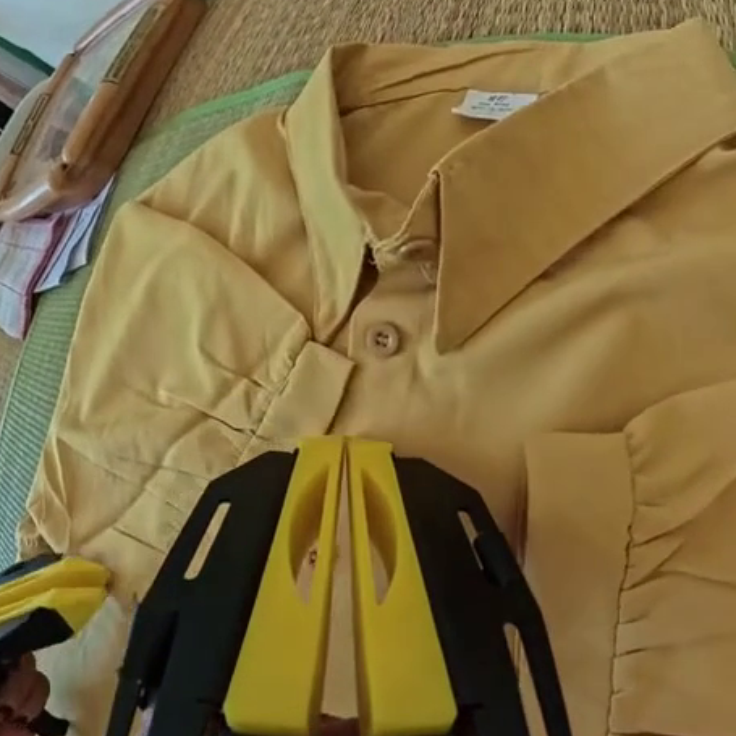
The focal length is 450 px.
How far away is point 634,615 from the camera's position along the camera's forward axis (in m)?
0.114

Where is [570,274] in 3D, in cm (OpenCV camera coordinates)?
(7.0, -3.4, 15.0)

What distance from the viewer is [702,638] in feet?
0.335

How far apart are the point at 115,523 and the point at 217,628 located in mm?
238

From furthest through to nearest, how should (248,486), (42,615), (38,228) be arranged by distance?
(38,228)
(42,615)
(248,486)

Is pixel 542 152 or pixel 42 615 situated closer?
pixel 542 152

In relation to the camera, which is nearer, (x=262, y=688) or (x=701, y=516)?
(x=262, y=688)

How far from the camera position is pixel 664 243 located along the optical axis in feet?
0.444

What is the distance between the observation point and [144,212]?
0.313 metres

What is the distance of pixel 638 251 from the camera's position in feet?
0.456

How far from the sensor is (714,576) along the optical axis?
0.106m

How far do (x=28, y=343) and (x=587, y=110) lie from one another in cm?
53.2

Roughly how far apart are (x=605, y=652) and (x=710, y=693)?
0.040 m

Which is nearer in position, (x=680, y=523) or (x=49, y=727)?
(x=680, y=523)

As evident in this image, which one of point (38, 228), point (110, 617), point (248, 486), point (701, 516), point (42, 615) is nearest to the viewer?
point (248, 486)

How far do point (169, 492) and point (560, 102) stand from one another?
257mm

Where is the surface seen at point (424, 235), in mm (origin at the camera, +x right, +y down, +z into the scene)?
(19, -44, 148)

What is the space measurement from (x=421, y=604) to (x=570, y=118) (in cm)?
16.3

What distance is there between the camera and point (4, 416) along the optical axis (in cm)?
41.3

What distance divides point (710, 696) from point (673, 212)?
6.35 inches

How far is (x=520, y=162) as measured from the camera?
0.146 m

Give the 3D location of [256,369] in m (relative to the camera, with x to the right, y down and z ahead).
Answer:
(-0.055, 0.000, 0.222)

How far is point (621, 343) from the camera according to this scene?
135mm
